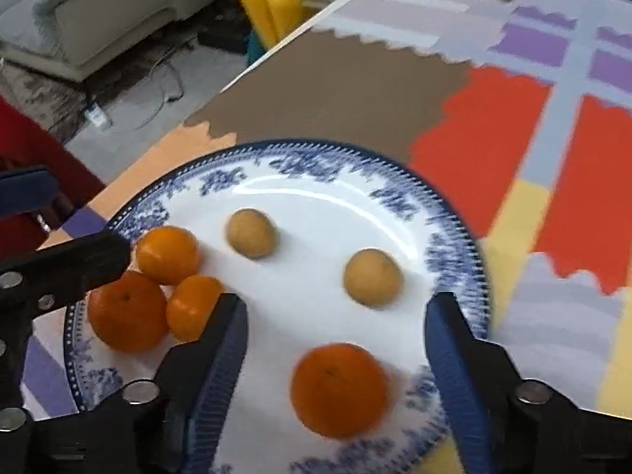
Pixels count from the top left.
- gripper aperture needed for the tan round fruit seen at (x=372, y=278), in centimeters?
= 2.7
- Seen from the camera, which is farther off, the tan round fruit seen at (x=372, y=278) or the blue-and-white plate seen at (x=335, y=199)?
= blue-and-white plate
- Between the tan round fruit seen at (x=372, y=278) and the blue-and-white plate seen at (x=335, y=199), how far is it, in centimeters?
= 6.8
